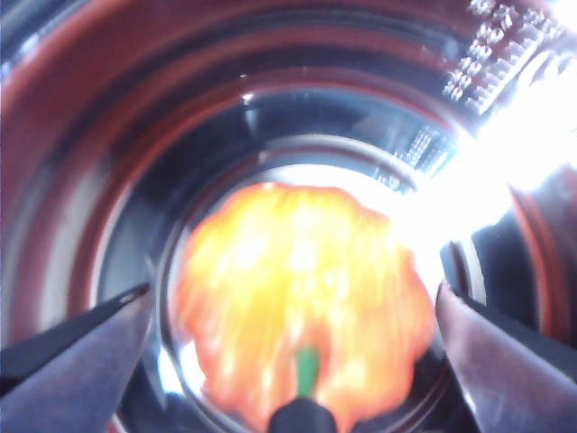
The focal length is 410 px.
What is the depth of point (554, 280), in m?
0.158
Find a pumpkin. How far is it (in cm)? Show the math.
Location: (295, 268)
Endpoints: (174, 306), (432, 308)
Span in the image = √((432 - 174)² + (308 - 306)²) = 258 px
True span ≈ 7.1 cm
Depth = focal length × true span / span in the image = 410 × 7.1 / 258 = 11.3 cm
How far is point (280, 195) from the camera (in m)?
0.121
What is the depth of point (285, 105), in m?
0.190
